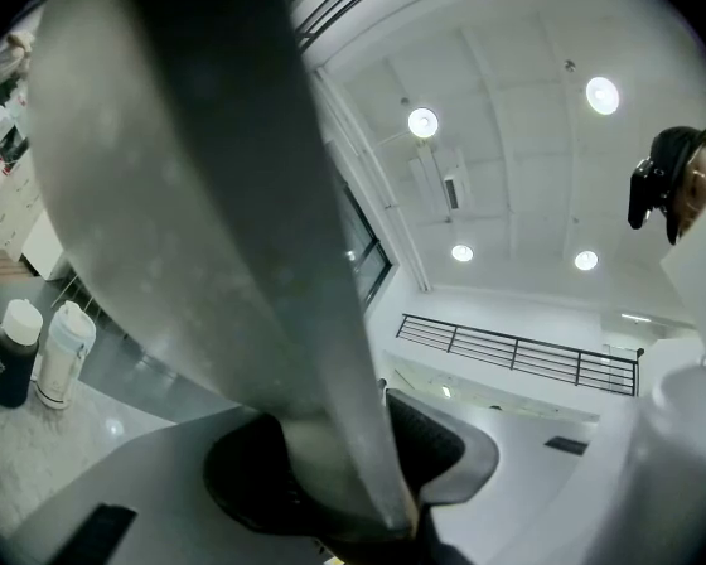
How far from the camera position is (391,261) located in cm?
516.5

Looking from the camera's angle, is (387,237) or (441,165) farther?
(387,237)

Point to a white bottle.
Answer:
(66,353)

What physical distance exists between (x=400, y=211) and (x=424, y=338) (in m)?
3.156

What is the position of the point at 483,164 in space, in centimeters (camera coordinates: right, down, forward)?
(274.1, -255.2, 328.1)

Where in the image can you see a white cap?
(23,315)

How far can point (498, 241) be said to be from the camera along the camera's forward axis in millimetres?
4192

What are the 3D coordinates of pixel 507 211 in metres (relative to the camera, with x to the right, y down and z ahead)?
(3.569, -1.724, 3.633)

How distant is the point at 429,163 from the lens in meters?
3.314

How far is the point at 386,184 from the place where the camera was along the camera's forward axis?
370.7cm

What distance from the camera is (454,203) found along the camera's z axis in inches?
124.95

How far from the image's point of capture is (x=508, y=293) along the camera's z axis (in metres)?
4.087

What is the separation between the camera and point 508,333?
3.529 m

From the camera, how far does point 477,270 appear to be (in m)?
4.837

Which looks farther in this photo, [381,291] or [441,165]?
[381,291]

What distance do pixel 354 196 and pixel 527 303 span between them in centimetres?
489.3

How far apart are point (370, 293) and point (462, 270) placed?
2836 millimetres

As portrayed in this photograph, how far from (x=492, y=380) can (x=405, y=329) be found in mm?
2483
